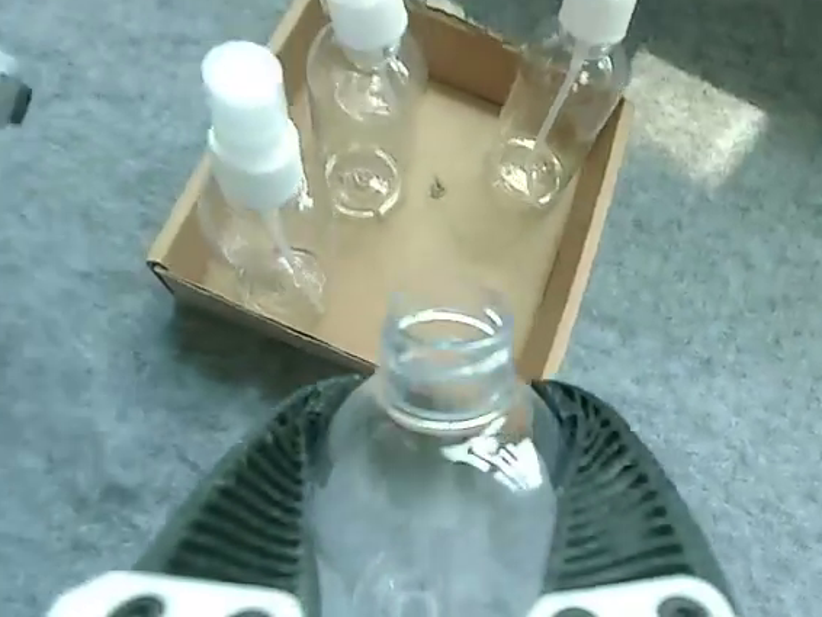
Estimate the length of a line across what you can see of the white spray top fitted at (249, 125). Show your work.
Physical size ~ 1.9 cm
Edges: (208, 132), (289, 119)
Apparent size = sqrt((289 - 208)**2 + (132 - 119)**2) = 82 px
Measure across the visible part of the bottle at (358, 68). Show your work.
Physical size ~ 4.0 cm
Edges: (307, 68), (426, 68)
Apparent size = 426 - 307 = 119 px
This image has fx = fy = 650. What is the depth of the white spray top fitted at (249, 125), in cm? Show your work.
Depth = focal length * physical size / apparent size = 650 * 1.9 / 82 = 15.1 cm
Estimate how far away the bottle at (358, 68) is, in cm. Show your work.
Depth = focal length * physical size / apparent size = 650 * 4.0 / 119 = 21.8 cm
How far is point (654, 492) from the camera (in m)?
0.092
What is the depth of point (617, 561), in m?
0.082
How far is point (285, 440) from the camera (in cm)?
10.2
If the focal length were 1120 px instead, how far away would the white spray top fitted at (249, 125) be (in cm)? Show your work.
Depth = focal length * physical size / apparent size = 1120 * 1.9 / 82 = 26.0 cm
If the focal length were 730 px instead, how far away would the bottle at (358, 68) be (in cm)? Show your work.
Depth = focal length * physical size / apparent size = 730 * 4.0 / 119 = 24.5 cm
